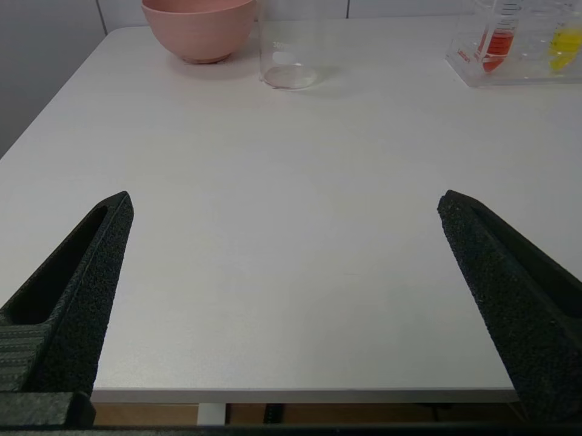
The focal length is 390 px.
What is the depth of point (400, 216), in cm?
30.3
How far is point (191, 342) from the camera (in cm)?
23.6
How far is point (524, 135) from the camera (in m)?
0.370
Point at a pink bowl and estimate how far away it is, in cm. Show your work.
Pixel: (201, 28)
Edges: (153, 31), (250, 31)
Apparent size = 250 - 153 = 97 px
Actual size: about 12.3 cm
Distance from the camera = focal length * actual size / apparent size = 390 * 12.3 / 97 = 49.5 cm
